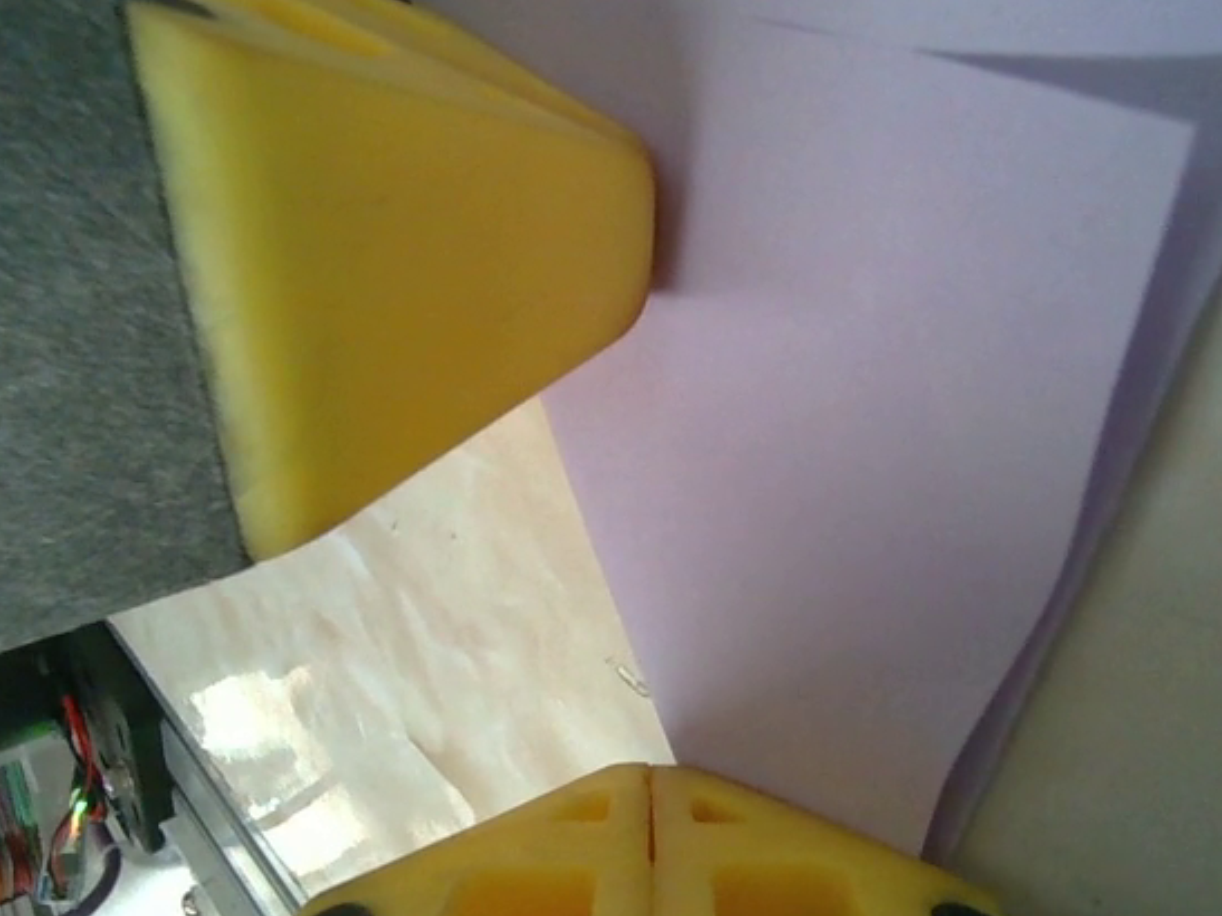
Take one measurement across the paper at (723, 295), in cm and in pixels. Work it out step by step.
Real span ≈ 6.2 cm
Edge pixels: (630, 638), (795, 30)
Span in the image = √((795 − 630)² + (638 − 30)²) = 630 px
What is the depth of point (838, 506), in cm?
7.4
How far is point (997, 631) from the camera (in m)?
0.066
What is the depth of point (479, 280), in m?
0.063
